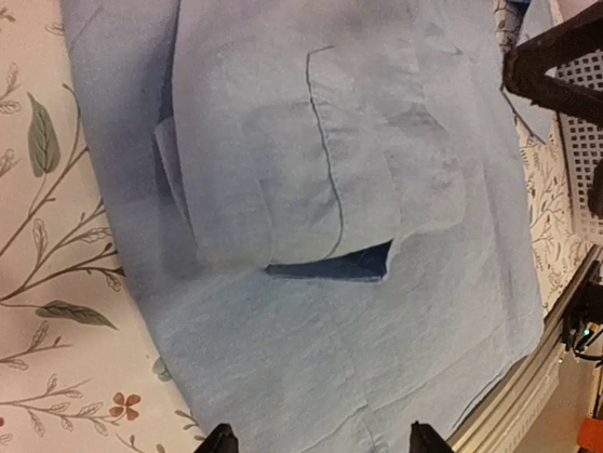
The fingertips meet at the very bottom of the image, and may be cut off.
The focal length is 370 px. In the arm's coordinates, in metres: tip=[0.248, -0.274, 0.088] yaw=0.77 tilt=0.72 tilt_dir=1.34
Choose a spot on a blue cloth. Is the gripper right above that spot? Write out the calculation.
Blue cloth: pixel (320, 370)
Where the gripper would land: (218, 356)
Error right in the image ≈ 0.055 m
Error up in the image ≈ -0.018 m
Image right, in the arm's axes = (cos(yaw), sin(yaw)) = (cos(0.77), sin(0.77)) = (0.718, 0.696)
Image up, in the arm's axes = (-sin(yaw), cos(yaw)) = (-0.696, 0.718)
Move = error right × image right + error up × image up = 0.055 × (0.718, 0.696) + (-0.018) × (-0.696, 0.718) = (0.052, 0.025) m
Target = tip + move = (0.248, -0.274) + (0.052, 0.025) = (0.300, -0.249) m
Distance to move = √(0.052² + 0.025²) = 0.058 m
Lined up (within 0.02 m)? 0.058 ≥ 0.02, so no
